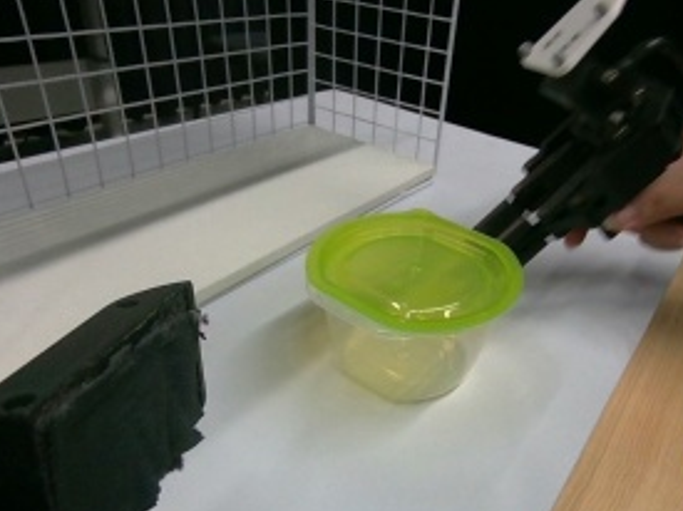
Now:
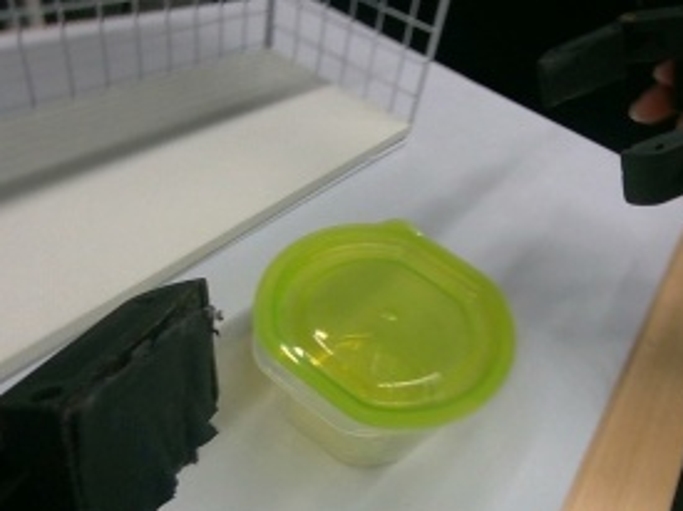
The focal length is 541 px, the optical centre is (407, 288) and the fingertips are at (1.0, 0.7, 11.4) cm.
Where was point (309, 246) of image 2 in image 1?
[346, 227]
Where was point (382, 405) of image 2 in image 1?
[411, 318]
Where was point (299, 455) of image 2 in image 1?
[348, 398]
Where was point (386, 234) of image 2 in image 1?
[411, 218]
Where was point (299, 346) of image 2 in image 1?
[342, 285]
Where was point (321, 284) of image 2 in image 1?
[358, 254]
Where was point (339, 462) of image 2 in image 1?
[385, 401]
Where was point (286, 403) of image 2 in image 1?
[339, 361]
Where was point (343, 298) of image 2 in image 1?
[377, 261]
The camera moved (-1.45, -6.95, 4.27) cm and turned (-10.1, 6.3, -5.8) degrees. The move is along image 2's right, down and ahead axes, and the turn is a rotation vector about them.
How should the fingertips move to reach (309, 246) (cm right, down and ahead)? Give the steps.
In image 1: (346, 227)
Lens distortion: small
Without the rotation = (346, 227) rotated by (10.1, -6.3, 5.8) degrees = (293, 116)
Parallax in y = 116 − 246 = -130 px
Pixels from centre = 116 − 288 = -172 px
Depth = (focal length × move down − pixels from centre × move ahead) / parallax = (541 × (-6.95) − (-172) × 4.27) / (-130) = (-3759.95 − (-734.44)) / (-130) = -3025.51 / (-130) = 23.3 cm
Right of the camera = (x − centre x) × depth / focal length = (309 − 407) × 23.3 / 541 = -4.2 cm
Down from the camera = (y − centre y) × depth / focal length = (246 − 288) × 23.3 / 541 = -1.8 cm
Offset = (right, down, depth) − fingertips = (-4.2, -1.8, 23.3) − (1.0, 0.7, 11.4) = (-5.2, -2.5, 11.9) cm
Between the fingers? no
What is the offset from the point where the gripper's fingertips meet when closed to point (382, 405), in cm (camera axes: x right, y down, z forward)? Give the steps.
In image 1: (411, 318)
Lens distortion: small
Without the rotation = (411, 318) rotated by (10.1, -6.3, 5.8) degrees = (353, 219)
Parallax in y = 219 − 405 = -186 px
Pixels from centre = 219 − 288 = -69 px
Depth = (focal length × move down − pixels from centre × move ahead) / parallax = (541 × (-6.95) − (-69) × 4.27) / (-186) = (-3759.95 − (-294.63)) / (-186) = -3465.32 / (-186) = 18.6 cm
Right of the camera = (x − centre x) × depth / focal length = (382 − 407) × 18.6 / 541 = -0.9 cm
Down from the camera = (y − centre y) × depth / focal length = (405 − 288) × 18.6 / 541 = 4.0 cm
Offset = (right, down, depth) − fingertips = (-0.9, 4.0, 18.6) − (1.0, 0.7, 11.4) = (-1.9, 3.3, 7.2) cm
Between the fingers? no
